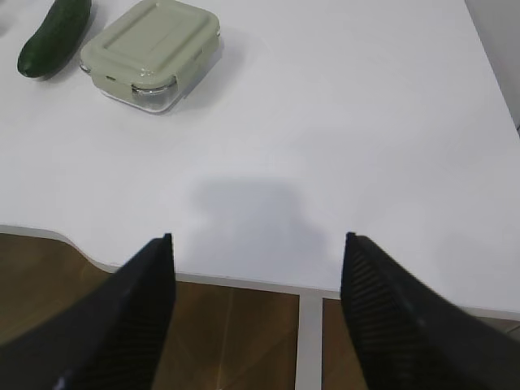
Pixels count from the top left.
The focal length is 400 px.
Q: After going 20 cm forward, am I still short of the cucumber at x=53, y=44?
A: Yes.
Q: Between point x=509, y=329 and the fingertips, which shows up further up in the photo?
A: The fingertips.
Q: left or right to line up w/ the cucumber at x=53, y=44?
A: Left.
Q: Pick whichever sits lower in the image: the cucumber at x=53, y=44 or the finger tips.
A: The finger tips.
